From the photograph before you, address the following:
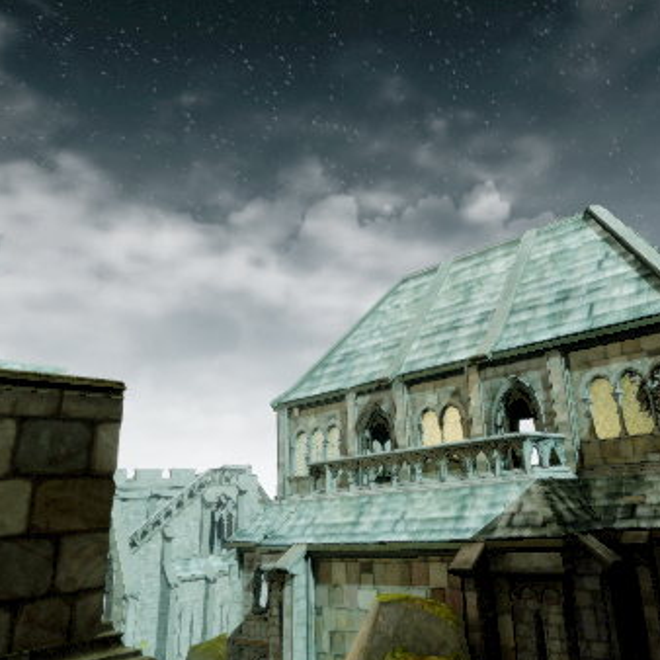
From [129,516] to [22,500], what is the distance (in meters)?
50.9

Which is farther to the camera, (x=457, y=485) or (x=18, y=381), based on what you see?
(x=457, y=485)

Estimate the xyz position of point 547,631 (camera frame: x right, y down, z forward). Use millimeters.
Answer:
(5213, 7105, 14705)

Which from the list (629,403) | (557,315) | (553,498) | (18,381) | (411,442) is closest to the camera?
(18,381)

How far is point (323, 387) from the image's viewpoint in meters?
27.2

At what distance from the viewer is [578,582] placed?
48.0 ft

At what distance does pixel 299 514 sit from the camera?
22473 mm

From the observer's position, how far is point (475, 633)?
1537 centimetres

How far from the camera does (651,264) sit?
17953mm

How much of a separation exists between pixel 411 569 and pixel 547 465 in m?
4.80

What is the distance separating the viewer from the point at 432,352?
23.2 metres

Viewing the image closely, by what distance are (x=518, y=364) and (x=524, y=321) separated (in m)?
1.82

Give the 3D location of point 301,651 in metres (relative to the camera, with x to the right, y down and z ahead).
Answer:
(-0.64, 9.64, 20.01)

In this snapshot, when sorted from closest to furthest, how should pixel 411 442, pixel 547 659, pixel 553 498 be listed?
pixel 547 659
pixel 553 498
pixel 411 442

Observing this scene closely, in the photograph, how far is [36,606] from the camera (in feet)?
15.9

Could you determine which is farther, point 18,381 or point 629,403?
point 629,403

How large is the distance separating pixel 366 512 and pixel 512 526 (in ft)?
18.6

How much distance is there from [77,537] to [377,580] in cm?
1523

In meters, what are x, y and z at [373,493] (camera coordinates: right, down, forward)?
(1.57, 5.20, 20.45)

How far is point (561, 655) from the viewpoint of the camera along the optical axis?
1437 cm

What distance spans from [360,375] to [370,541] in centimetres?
835

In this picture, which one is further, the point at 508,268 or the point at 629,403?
the point at 629,403

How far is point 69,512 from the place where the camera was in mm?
5100
